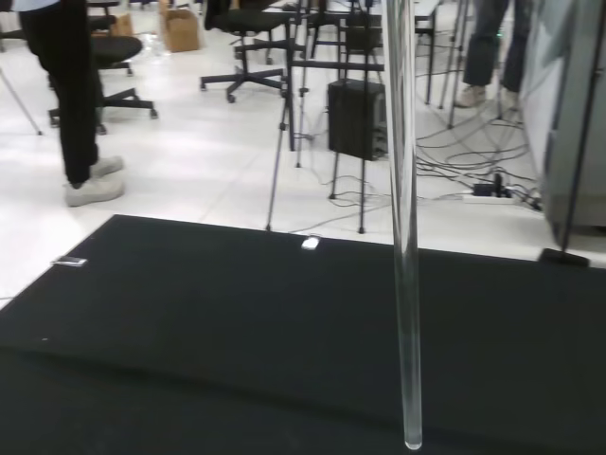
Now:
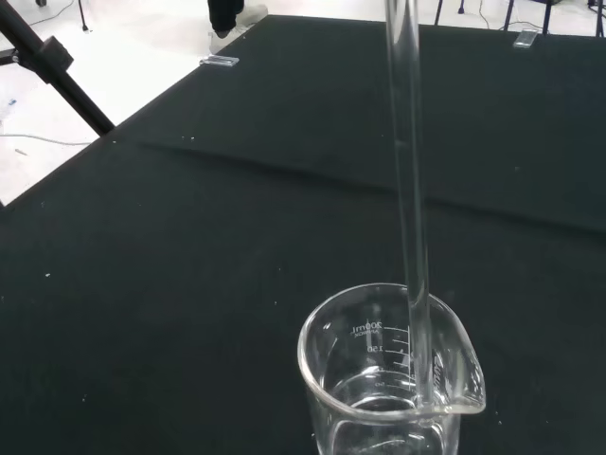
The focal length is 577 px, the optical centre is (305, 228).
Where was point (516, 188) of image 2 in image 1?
[294, 372]
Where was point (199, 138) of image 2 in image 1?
[53, 339]
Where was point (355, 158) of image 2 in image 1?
[180, 353]
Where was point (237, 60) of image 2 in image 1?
[85, 261]
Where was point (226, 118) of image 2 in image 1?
[75, 319]
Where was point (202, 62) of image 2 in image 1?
[54, 262]
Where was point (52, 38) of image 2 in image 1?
out of view
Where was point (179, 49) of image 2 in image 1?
[31, 198]
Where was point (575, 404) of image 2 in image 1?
out of view
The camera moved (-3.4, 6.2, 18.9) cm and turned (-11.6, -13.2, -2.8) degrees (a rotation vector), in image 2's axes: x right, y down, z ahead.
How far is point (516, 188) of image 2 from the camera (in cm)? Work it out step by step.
Match in image 1: (294, 372)
Lens distortion: small
With the camera's turn undone = (294, 372) rotated by (11.6, 13.2, 2.8) degrees = (423, 256)
Disparity in x = 423 - 516 = -93 px
Pixels from centre = 423 - 305 = 118 px
Depth = (focal length * move right - pixels from centre * move ahead) / disparity = (577 * (-3.4) - 118 * 18.9) / (-93) = (-1961.8 - 2230.2) / (-93) = -4192 / (-93) = 45.1 cm
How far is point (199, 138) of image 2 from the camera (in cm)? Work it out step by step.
Match in image 1: (53, 339)
Lens distortion: small
With the camera's turn undone = (53, 339) rotated by (11.6, 13.2, 2.8) degrees = (200, 209)
Disparity in y = 209 - 138 = 71 px
Pixels from centre = 209 - 228 = -19 px
Depth = (focal length * move down - pixels from centre * move ahead) / disparity = (577 * 6.2 - (-19) * 18.9) / 71 = (3577.4 - (-359.1)) / 71 = 3936.5 / 71 = 55.4 cm
